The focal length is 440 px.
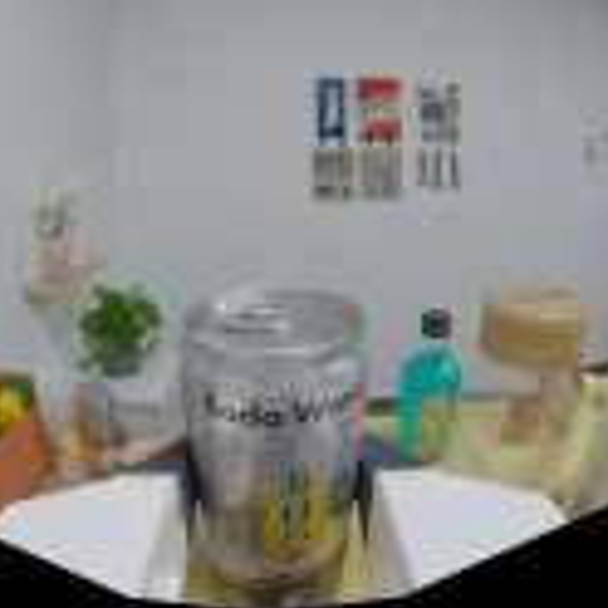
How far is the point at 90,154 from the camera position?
153.9cm

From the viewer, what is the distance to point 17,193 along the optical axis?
1.055 metres

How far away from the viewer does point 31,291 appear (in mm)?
1094

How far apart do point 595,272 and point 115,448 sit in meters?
2.491

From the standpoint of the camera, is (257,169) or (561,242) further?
(561,242)

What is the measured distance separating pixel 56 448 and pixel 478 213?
76.37 inches

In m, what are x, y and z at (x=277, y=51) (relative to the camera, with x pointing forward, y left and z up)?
(1.663, 0.104, 1.111)

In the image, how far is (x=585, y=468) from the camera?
0.575 ft

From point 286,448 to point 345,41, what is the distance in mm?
1978

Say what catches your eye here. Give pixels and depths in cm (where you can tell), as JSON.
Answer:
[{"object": "wooden desk", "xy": [585, 414]}, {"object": "tan lid", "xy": [536, 326], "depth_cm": 11.4}]

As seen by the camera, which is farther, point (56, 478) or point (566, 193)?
point (566, 193)

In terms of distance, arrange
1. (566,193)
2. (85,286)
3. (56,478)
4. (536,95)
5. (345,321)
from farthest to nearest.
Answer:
(566,193)
(536,95)
(85,286)
(56,478)
(345,321)

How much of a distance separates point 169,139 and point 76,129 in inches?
18.81

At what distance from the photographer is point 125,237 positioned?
1.904 metres

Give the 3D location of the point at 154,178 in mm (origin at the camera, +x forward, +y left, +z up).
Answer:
(1822, 686, 562)

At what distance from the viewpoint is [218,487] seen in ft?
0.340

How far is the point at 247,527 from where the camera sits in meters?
0.104

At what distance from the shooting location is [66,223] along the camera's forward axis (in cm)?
116.2
